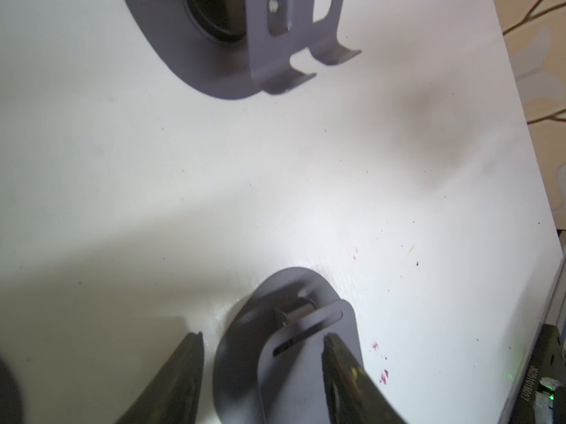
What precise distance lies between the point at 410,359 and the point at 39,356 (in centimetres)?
20.6

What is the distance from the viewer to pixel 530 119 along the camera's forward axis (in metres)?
0.43

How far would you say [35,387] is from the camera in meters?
0.07

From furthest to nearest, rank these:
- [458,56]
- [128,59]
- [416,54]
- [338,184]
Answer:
1. [458,56]
2. [416,54]
3. [338,184]
4. [128,59]

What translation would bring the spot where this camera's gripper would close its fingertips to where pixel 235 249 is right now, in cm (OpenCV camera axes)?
(-1.5, -3.4, 1.7)

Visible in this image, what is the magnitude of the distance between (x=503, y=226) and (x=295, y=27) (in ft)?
1.04

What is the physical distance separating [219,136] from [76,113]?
5.5 cm

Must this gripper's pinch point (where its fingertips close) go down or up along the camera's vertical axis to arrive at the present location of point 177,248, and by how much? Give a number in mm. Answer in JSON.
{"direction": "up", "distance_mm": 36}

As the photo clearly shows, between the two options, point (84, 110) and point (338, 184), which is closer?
point (84, 110)

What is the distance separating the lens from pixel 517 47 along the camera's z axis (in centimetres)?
41.1

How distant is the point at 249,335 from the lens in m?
0.11

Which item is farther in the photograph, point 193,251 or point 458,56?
point 458,56

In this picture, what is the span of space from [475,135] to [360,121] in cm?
18.1

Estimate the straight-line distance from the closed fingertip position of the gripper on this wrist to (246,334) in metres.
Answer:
0.02

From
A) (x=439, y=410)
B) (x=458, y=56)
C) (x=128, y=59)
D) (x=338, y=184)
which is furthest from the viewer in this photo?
(x=458, y=56)

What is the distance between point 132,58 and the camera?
0.311ft

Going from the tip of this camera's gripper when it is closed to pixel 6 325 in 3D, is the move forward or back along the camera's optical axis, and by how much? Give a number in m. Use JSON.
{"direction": "back", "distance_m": 0.027}

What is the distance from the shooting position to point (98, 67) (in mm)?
88

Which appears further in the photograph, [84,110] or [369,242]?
[369,242]

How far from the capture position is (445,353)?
0.656ft

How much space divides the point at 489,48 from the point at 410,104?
0.698 feet

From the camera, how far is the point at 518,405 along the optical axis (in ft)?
0.83

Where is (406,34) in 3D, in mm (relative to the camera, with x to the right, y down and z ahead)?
(105, -144, 214)

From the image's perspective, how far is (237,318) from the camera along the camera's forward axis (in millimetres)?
110

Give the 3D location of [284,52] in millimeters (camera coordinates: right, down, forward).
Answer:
(0, -60, 94)

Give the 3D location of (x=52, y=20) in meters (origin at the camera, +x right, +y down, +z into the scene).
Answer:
(-0.086, -0.067, 0.081)

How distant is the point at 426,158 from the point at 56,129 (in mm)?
241
